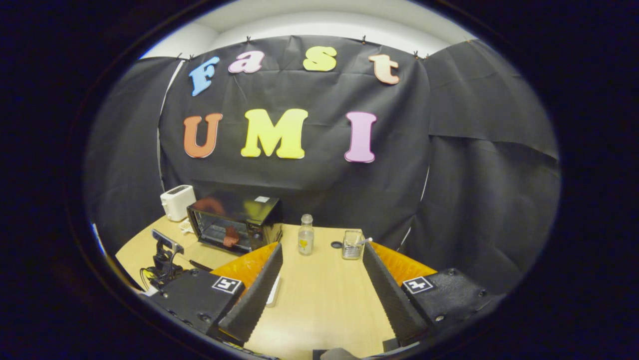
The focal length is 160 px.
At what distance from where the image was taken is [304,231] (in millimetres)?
528

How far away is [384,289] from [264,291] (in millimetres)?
81

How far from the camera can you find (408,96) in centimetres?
68.4

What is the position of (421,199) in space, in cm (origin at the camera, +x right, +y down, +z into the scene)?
(61.9, 10.0, 81.9)

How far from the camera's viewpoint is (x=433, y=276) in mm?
63

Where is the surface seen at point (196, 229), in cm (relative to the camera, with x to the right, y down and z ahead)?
(-50.3, 20.7, 48.2)

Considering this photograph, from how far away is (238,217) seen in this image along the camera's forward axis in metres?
0.454

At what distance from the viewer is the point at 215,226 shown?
58.7 cm

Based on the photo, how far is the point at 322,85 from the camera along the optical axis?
2.318 feet

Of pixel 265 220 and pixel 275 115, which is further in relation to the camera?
pixel 275 115

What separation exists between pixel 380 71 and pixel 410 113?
13.74 inches

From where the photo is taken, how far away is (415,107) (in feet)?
2.280

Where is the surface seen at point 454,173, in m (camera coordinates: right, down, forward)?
(0.639, -0.061, 0.544)

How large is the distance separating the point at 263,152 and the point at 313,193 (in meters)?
0.367

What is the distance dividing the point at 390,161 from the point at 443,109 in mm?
485

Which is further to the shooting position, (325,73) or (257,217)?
(325,73)

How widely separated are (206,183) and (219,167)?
144mm

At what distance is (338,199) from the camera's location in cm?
84.1

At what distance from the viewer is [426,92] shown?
2.104 feet

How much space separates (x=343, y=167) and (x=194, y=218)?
74.5cm

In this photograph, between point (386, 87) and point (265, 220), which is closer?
point (265, 220)
